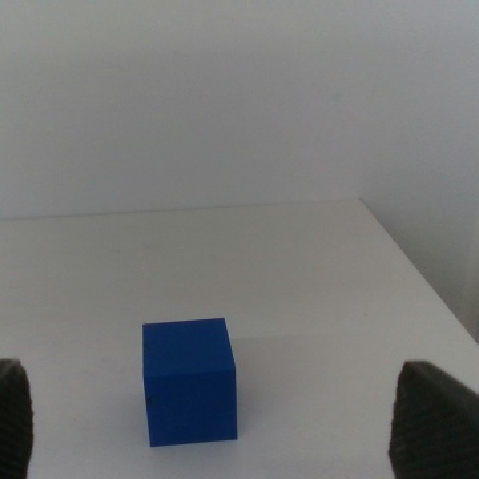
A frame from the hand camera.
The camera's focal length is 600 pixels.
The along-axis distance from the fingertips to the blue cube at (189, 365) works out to 17.7 cm.
